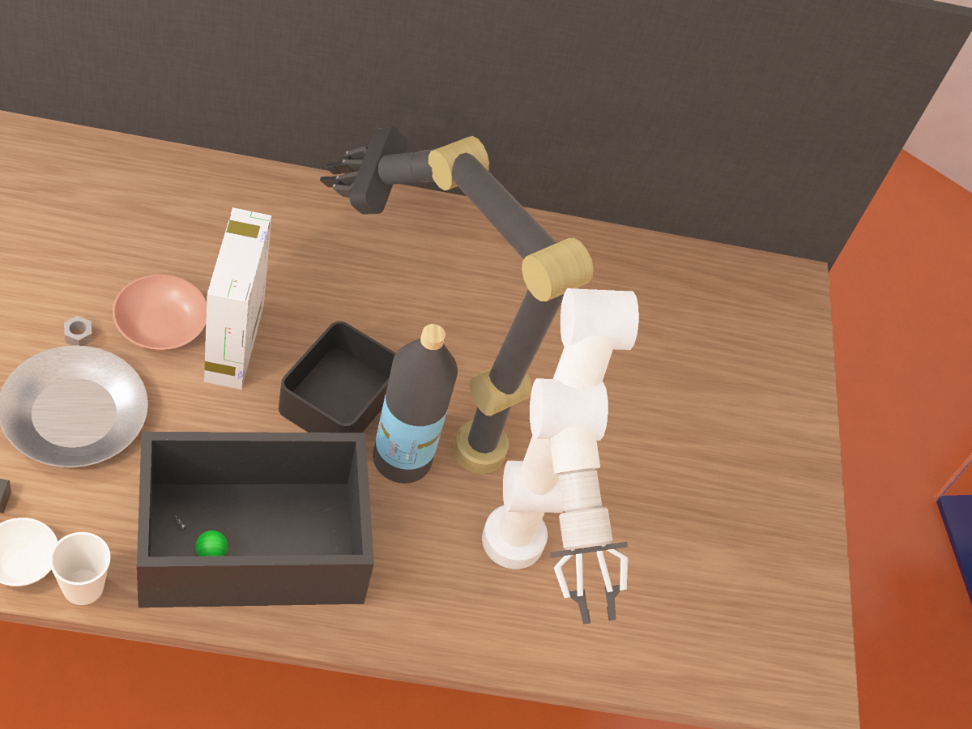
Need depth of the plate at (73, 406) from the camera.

208 cm

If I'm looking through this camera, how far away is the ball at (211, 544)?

195 cm

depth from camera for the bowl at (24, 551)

194 cm

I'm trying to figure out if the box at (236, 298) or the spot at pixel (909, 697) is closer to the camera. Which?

the box at (236, 298)

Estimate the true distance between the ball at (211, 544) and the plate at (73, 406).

31 cm

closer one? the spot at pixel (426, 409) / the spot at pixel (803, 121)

the spot at pixel (426, 409)

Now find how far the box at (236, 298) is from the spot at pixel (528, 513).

49 cm

